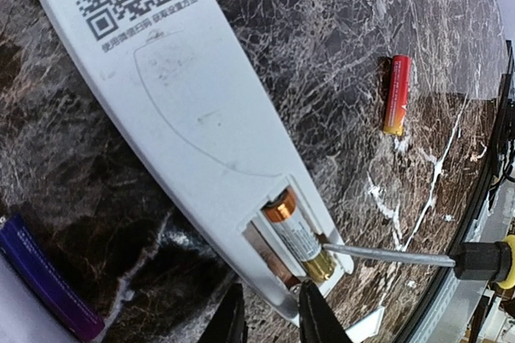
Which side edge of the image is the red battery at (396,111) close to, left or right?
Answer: right
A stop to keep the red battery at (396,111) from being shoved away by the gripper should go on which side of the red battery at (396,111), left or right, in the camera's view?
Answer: right
